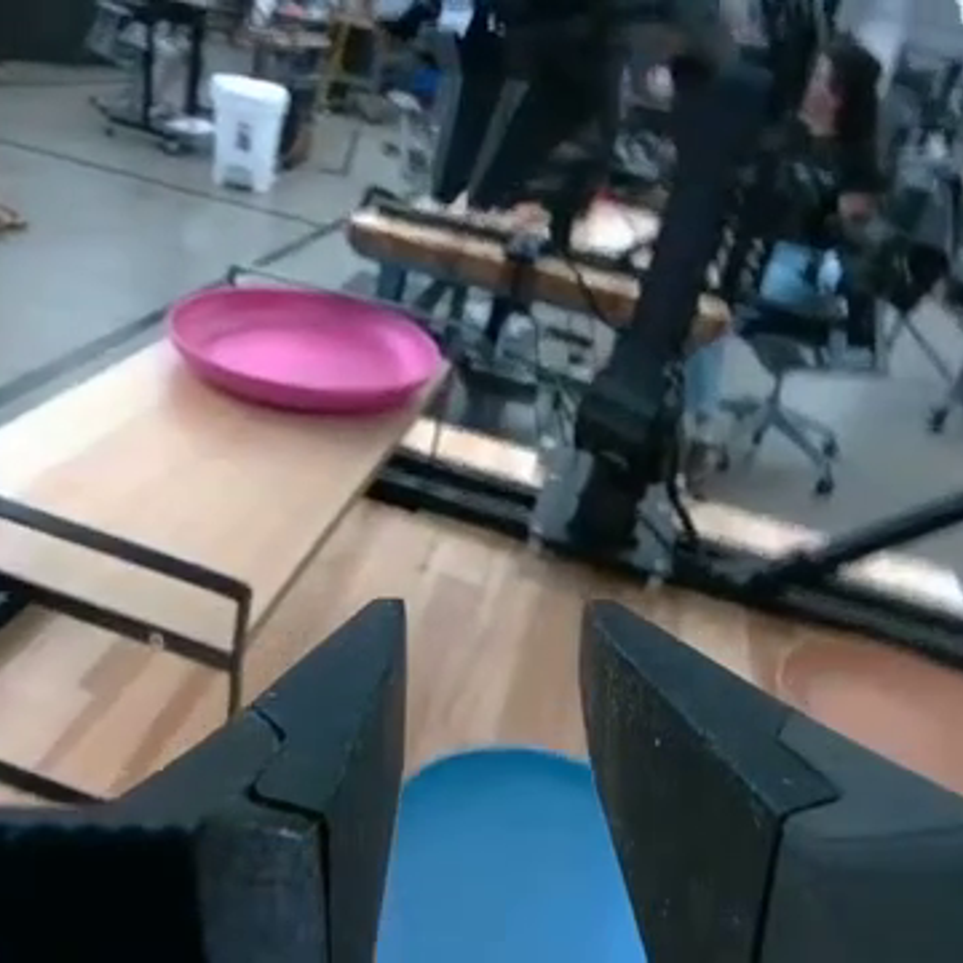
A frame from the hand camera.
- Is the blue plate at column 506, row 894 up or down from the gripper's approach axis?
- Down
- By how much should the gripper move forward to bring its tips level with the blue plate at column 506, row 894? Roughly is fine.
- 25 cm
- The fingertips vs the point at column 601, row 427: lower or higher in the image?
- Lower
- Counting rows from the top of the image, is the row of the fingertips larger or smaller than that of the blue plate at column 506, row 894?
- Smaller
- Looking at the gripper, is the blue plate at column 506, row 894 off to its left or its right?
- Right
